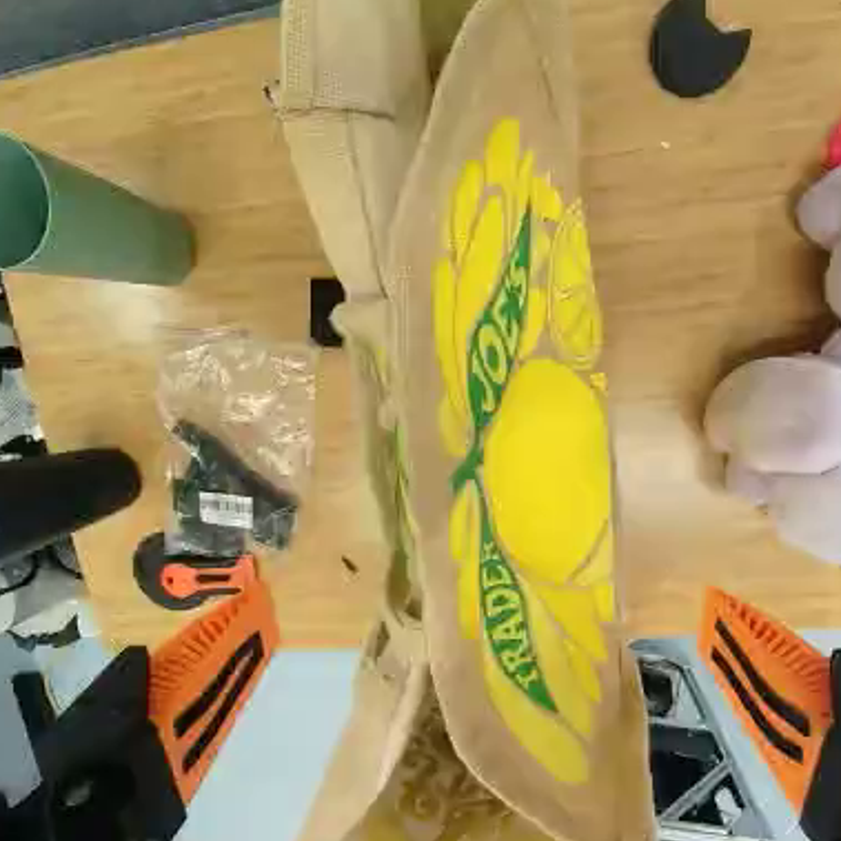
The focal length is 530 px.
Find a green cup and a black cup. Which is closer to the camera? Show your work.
Green cup: pixel (25, 211), depth ~ 40.0 cm
Black cup: pixel (83, 489), depth ~ 49.5 cm
Compare the depths: 40.0 < 49.5
Closer to the camera: green cup
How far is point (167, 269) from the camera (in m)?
0.484
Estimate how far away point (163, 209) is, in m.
0.473
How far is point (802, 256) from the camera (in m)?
0.453
